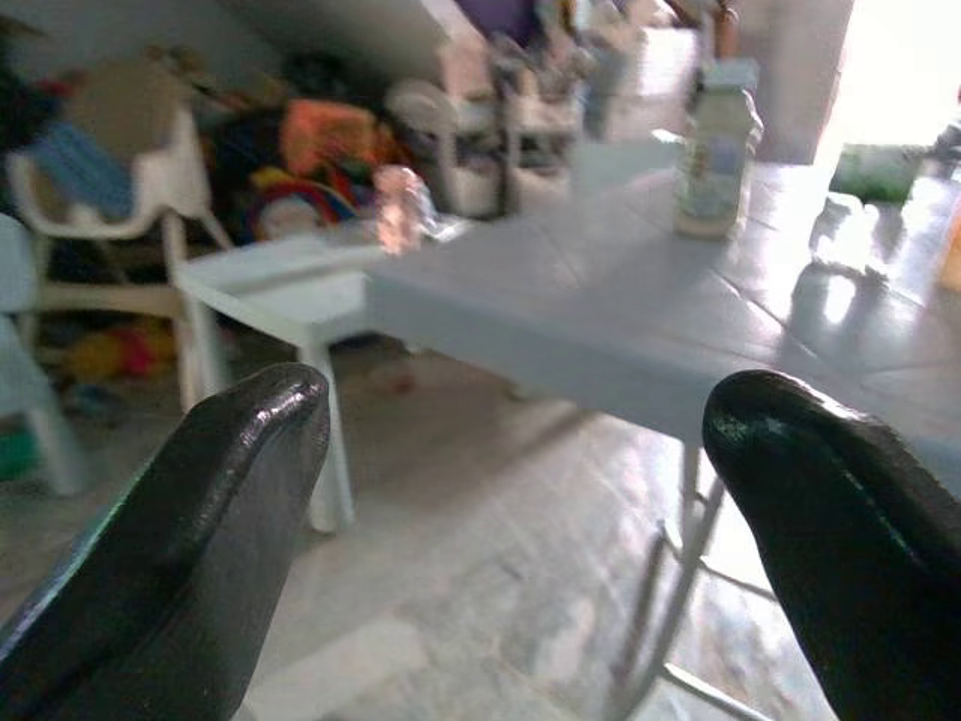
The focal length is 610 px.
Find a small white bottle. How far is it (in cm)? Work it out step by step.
Pixel: (726, 131)
Endpoints: (705, 236), (738, 59)
Size in the image = sqrt((738 - 705)**2 + (236 - 59)**2) = 180 px
Real size ~ 13.6 cm
Distance from the camera = focal length * real size / size in the image = 610 * 13.6 / 180 = 46.1 cm
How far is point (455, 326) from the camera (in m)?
0.374
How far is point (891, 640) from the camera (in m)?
0.064
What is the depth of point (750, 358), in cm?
32.2
